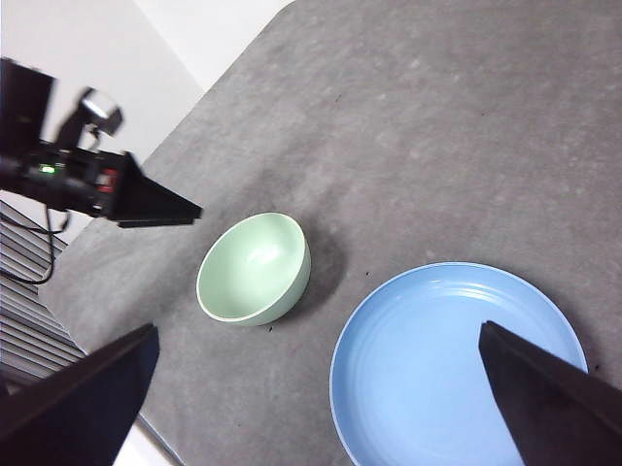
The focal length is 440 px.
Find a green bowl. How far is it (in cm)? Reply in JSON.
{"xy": [254, 272], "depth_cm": 53.3}
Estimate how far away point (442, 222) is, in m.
0.460
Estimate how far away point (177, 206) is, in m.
0.422
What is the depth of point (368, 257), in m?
0.475
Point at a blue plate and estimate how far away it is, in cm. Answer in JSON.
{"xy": [413, 403], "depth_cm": 36.6}
